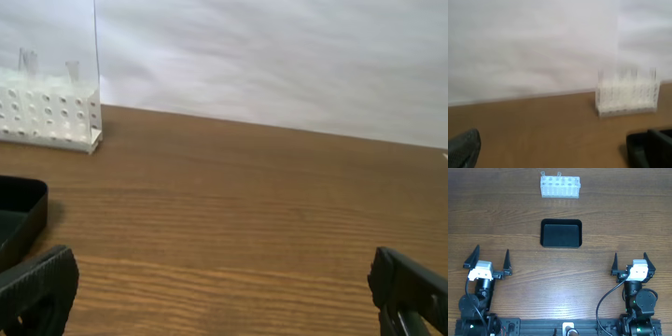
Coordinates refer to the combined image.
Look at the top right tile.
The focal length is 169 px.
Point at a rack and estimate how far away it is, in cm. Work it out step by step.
Pixel: (626, 92)
Opposite edges: (595, 92), (659, 87)
Span in pixels = sqrt((659 - 595)^2 + (92 - 87)^2) = 64 px
True span: about 18.4 cm
Distance = focal length * true span / span in pixels = 169 * 18.4 / 64 = 48.6 cm
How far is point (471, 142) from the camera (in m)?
0.089
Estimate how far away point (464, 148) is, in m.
0.083
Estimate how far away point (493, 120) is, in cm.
51.4
